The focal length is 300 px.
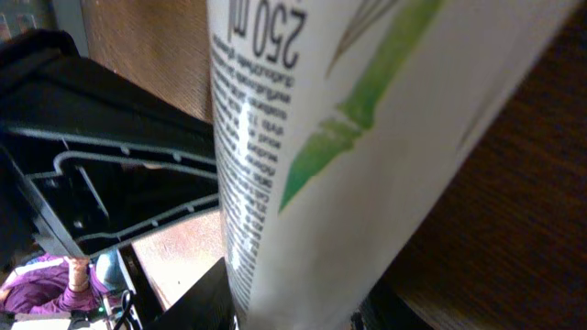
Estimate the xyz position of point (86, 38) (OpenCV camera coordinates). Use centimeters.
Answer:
(-25.3, -15.7, 36.6)

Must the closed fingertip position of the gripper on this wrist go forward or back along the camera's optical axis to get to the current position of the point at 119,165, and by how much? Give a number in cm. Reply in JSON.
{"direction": "forward", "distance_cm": 2.6}

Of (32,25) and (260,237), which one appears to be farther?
(32,25)

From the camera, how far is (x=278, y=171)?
54mm

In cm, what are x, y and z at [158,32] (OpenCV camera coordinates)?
(-8.2, -8.2, 18.4)

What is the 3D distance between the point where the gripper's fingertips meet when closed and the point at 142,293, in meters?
0.437

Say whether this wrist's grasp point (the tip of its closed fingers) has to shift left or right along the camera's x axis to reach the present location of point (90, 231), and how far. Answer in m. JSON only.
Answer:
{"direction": "left", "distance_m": 0.075}

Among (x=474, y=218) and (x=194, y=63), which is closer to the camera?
(x=474, y=218)

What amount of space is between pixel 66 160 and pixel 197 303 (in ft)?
0.210

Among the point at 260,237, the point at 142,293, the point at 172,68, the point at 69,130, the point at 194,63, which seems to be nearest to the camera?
the point at 260,237

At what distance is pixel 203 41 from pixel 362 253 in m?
0.123

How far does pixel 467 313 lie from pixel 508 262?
0.062 feet

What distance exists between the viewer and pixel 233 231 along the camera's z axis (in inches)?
2.67

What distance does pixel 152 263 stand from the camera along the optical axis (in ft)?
1.259

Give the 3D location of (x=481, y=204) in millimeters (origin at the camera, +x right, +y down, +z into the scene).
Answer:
(41, 9, 64)

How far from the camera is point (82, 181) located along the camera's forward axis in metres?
0.104

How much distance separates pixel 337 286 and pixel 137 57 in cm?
23.4

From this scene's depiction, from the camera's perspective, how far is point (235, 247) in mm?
69

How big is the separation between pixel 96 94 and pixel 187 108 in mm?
81

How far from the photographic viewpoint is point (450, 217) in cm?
7.0

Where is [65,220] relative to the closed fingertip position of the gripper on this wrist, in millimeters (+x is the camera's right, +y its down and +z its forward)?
(-80, -15, 10)

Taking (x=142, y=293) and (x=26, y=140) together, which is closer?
(x=26, y=140)

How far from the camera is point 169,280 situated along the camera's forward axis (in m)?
0.328

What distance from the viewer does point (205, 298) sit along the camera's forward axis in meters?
0.066

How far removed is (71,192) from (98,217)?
1.4 centimetres

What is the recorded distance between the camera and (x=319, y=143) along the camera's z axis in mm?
50

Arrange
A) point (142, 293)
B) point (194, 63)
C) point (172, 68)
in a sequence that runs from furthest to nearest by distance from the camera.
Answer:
1. point (142, 293)
2. point (172, 68)
3. point (194, 63)
